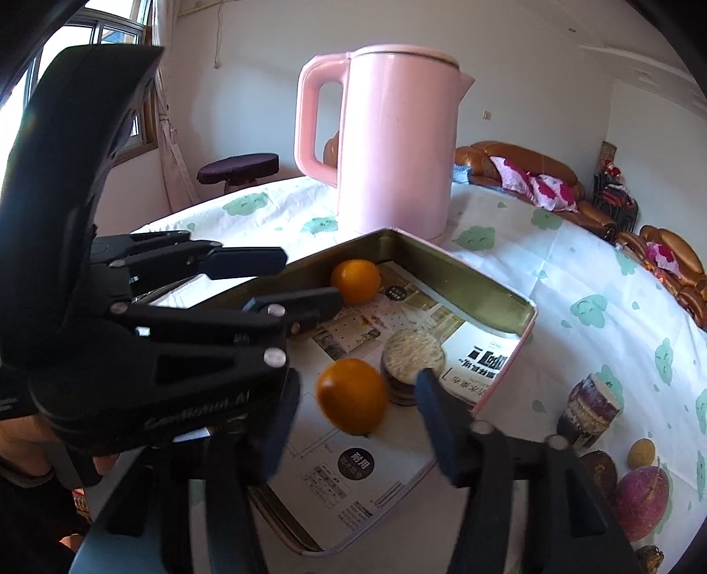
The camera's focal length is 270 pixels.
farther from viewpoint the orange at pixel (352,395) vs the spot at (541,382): the spot at (541,382)
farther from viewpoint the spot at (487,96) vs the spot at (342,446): the spot at (487,96)
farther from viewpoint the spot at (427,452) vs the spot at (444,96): the spot at (444,96)
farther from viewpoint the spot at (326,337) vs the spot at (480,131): the spot at (480,131)
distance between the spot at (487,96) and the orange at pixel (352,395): 303.7 centimeters
